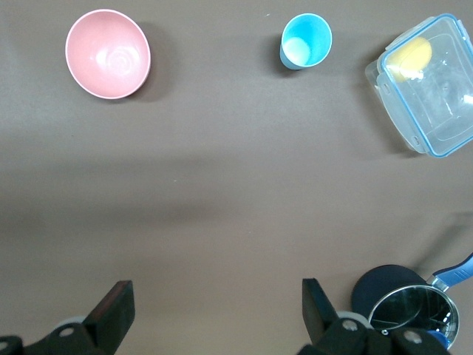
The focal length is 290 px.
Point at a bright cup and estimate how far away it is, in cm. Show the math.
Position in the image: (306, 41)
Opposite edges: (281, 41), (331, 41)
Apparent size = 331 - 281 = 50 px
True size: about 8.5 cm
Distance = focal length * true size / apparent size = 290 * 8.5 / 50 = 49.3 cm
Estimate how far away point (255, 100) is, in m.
0.52
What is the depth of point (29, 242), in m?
0.57
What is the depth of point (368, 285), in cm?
56.9
